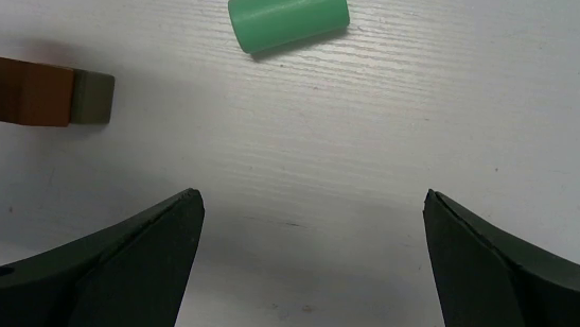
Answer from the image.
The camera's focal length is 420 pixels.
- Robot, how far forward along the gripper's axis is the brown block at (x=31, y=95) from your fingertips in centimeters? Use a full sentence.
- The axial distance from the jaws to the brown block at (x=31, y=95) is 6.2 centimetres.
- side-to-side offset of the green cylinder from fingertips
(Unit: centimeters) Use a full sentence.
- Relative to the jaws, the side-to-side position of the green cylinder is 0.7 centimetres left.
- How far should I advance the hand so its fingertips are level with the green cylinder in centimeters? Use a full sentence.
- The gripper's remaining advance to be level with the green cylinder is 11.0 centimetres.
- How far must I translate sideways so my jaws align with the brown block at (x=31, y=95) in centimeters? Use a full sentence.
- Measured left/right from the fingertips, the brown block at (x=31, y=95) sits 13.6 centimetres left.
